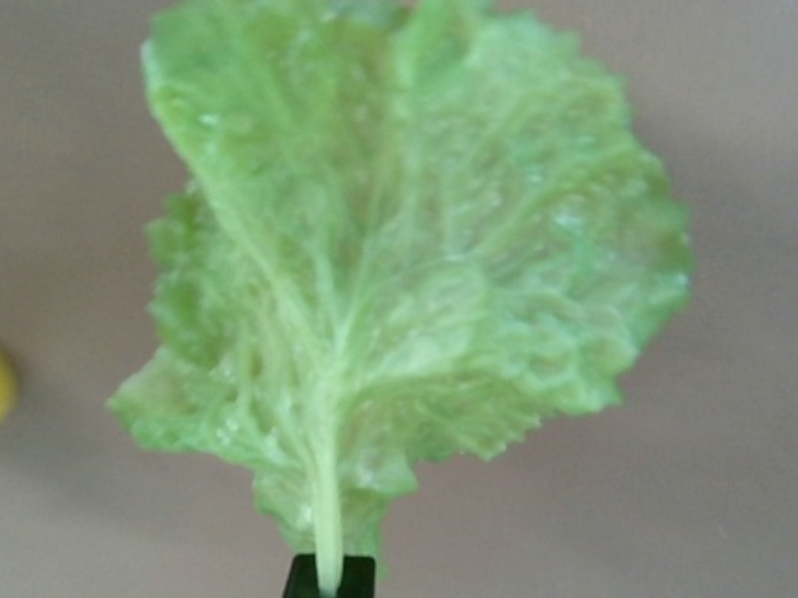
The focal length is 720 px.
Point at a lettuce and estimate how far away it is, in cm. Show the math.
Position in the image: (420, 252)
Edge pixels: (144, 70), (574, 412)
Span in pixels = √((574 − 144)² + (412 − 70)²) = 549 px
Actual span ≈ 10.2 cm
Distance from the camera = focal length × actual span / span in pixels = 720 × 10.2 / 549 = 13.4 cm
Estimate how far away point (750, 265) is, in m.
0.23
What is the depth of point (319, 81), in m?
0.13
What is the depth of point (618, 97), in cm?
13.6
